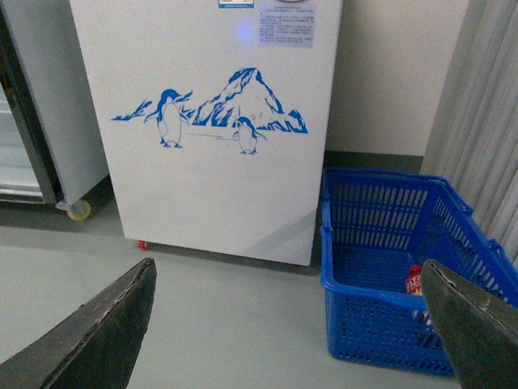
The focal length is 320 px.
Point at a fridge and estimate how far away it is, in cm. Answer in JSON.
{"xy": [218, 161], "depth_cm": 71.7}
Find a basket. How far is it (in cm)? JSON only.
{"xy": [380, 324], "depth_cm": 57.5}
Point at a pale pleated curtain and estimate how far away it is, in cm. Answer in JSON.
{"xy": [486, 104], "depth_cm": 74.8}
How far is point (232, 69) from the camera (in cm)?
61.2
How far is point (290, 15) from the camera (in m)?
0.56
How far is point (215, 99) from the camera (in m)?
0.65
